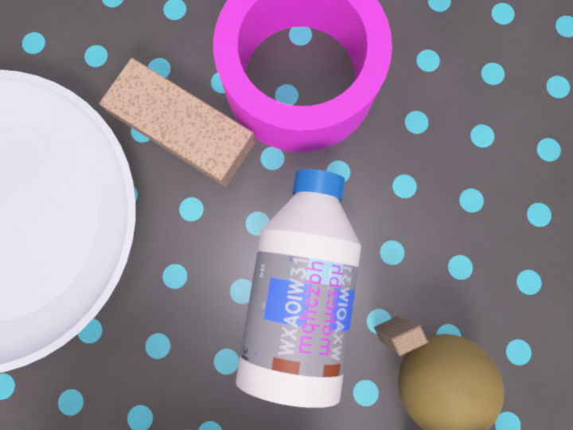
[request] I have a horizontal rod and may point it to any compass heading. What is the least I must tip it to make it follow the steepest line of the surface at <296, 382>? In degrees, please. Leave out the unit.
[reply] 6
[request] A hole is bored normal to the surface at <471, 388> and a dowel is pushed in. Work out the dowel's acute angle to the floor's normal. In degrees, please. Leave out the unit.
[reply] 9
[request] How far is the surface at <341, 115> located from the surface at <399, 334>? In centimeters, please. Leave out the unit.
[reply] 12.5
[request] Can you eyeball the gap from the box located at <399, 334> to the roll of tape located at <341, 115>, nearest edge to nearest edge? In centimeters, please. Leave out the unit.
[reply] 11.9
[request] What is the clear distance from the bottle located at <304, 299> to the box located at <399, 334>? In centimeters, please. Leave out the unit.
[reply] 1.9
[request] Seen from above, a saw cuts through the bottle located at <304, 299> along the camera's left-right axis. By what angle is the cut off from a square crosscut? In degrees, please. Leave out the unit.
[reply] 11
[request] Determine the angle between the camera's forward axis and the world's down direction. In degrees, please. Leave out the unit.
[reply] 7
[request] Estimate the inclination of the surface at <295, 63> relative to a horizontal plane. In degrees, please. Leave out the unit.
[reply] 0
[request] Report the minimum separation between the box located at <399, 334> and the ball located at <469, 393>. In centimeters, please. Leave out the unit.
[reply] 0.5
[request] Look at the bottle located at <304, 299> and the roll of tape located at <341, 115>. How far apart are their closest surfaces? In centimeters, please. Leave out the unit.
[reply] 2.0
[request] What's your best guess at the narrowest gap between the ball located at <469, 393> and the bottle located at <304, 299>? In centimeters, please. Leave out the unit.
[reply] 3.3
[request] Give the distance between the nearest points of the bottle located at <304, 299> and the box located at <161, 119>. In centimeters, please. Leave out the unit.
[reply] 3.7
